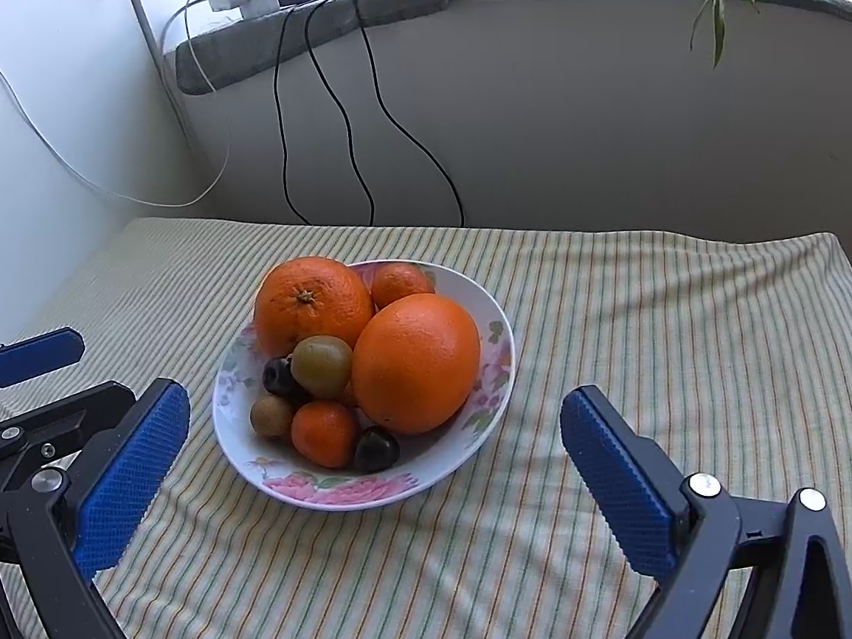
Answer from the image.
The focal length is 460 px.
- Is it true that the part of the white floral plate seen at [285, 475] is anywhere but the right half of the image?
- yes
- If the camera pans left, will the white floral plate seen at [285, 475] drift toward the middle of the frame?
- yes
